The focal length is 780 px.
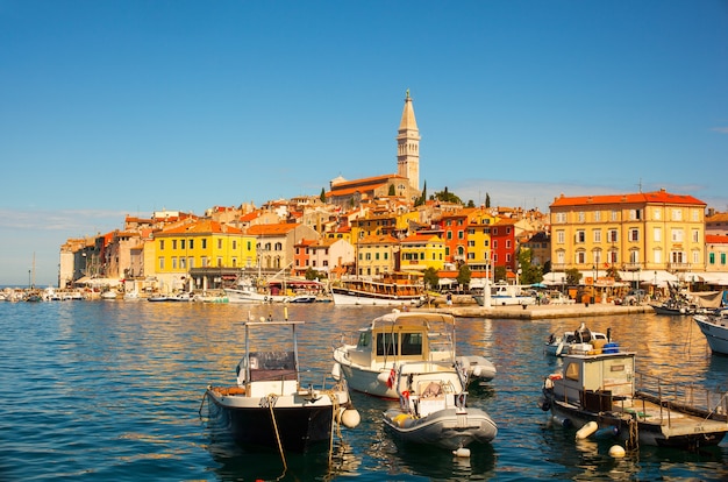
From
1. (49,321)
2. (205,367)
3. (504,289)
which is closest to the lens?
(205,367)

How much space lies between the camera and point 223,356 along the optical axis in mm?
33031

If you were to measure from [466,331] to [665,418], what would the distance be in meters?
30.7

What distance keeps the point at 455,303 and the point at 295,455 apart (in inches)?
2407

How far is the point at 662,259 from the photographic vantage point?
79.8m

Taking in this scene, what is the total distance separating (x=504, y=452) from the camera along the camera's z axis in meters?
16.9

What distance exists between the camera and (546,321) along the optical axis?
55719mm

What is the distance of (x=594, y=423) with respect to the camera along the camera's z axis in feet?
57.2

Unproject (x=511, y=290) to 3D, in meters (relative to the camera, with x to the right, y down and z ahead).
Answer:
(13.44, 4.51, 71.56)

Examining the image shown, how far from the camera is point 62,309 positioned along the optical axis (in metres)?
76.9

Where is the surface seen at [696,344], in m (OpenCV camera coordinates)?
(16.71, 5.18, 39.44)

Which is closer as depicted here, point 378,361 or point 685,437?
point 685,437

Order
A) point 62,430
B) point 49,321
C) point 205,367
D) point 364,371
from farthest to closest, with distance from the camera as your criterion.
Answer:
point 49,321 → point 205,367 → point 364,371 → point 62,430

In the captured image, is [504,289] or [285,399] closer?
[285,399]

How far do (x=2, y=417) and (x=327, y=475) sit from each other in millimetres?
10274

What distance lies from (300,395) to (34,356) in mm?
22085

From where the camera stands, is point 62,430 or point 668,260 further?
point 668,260

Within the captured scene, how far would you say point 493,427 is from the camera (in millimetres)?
16406

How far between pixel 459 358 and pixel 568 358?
669cm

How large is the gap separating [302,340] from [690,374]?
18.9 meters

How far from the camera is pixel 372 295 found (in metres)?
76.8

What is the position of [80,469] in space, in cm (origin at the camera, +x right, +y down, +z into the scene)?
(-569, 459, 1573)

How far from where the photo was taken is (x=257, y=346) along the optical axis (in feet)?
120
